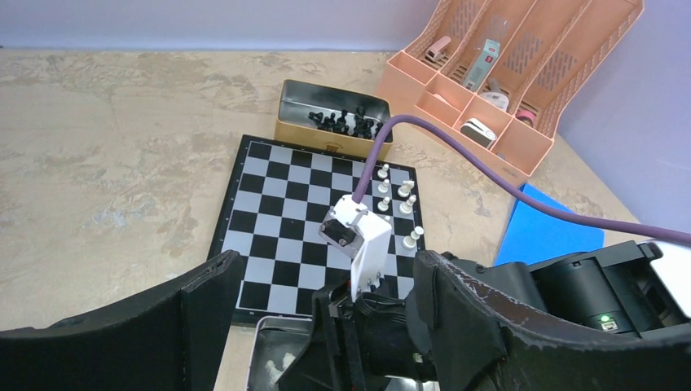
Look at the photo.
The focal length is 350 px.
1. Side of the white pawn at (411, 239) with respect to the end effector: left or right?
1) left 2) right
2
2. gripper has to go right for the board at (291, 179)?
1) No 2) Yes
1
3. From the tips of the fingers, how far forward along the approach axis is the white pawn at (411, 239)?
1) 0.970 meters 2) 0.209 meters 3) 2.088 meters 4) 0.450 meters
2
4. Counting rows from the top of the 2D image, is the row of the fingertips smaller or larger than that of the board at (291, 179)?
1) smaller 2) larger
2
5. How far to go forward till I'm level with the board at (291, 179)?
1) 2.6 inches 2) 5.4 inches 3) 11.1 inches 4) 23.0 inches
3
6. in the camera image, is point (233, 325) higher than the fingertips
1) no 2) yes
1
